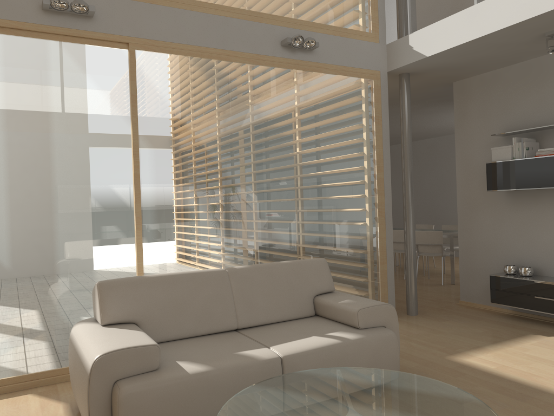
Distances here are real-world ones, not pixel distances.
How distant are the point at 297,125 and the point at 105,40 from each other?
187 centimetres

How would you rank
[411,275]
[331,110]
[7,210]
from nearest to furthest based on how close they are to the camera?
[7,210]
[331,110]
[411,275]

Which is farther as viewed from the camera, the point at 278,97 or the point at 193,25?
the point at 278,97

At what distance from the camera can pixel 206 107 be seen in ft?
13.9

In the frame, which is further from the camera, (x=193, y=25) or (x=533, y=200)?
(x=533, y=200)

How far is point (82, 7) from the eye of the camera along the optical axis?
12.0 ft

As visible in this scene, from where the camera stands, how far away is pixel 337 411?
2104mm

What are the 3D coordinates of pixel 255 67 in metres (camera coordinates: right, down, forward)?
(-0.20, -1.31, 4.48)

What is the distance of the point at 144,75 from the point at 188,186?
99cm

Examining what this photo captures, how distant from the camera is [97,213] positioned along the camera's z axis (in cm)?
380

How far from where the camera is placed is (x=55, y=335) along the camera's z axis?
3647 mm

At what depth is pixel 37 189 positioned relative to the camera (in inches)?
142

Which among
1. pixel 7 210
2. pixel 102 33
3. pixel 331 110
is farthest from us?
pixel 331 110

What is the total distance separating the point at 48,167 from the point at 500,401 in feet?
11.6

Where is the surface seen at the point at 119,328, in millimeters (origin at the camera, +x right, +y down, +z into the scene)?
(-947, 725, 2891)

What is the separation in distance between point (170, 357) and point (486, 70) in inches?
181

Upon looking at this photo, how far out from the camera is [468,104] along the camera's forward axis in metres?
5.66

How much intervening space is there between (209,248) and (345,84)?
224 centimetres

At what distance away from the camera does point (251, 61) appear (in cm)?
446

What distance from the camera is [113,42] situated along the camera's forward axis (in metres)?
3.87

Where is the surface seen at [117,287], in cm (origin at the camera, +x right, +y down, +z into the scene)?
(-102, 51, 305)

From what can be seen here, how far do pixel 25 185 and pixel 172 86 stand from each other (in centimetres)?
140

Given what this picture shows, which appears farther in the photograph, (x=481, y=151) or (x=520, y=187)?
(x=481, y=151)
